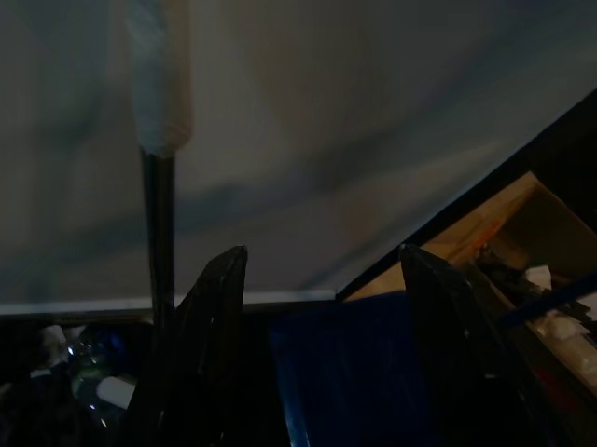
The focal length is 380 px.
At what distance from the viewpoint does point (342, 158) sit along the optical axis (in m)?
0.28

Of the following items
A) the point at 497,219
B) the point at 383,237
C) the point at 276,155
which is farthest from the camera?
the point at 497,219

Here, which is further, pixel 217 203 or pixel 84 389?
pixel 84 389

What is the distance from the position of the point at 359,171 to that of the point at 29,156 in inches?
8.78

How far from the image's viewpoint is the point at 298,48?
0.18m

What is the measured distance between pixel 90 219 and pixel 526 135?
34.6cm

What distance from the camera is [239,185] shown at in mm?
297

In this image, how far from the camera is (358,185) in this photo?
1.072ft

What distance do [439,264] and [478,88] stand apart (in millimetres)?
175

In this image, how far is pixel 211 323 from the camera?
0.249 ft

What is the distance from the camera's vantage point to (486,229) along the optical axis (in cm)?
91.5

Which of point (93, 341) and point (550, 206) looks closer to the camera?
point (93, 341)

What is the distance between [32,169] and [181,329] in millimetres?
229

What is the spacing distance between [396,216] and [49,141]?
308mm

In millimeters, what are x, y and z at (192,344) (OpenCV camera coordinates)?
(-21, 23, 72)

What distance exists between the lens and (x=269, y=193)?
1.039 feet

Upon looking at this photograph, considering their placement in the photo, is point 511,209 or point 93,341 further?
point 511,209

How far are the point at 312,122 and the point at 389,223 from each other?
0.686ft

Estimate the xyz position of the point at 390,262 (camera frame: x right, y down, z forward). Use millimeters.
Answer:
(117, 53, 516)

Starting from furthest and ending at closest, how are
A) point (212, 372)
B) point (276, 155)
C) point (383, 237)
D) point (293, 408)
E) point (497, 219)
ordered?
point (497, 219)
point (293, 408)
point (383, 237)
point (276, 155)
point (212, 372)

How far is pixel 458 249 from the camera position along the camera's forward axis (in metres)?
0.86

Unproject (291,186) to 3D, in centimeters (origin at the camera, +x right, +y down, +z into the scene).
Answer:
(-0.9, -2.9, 31.2)

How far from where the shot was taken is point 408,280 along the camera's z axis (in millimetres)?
104
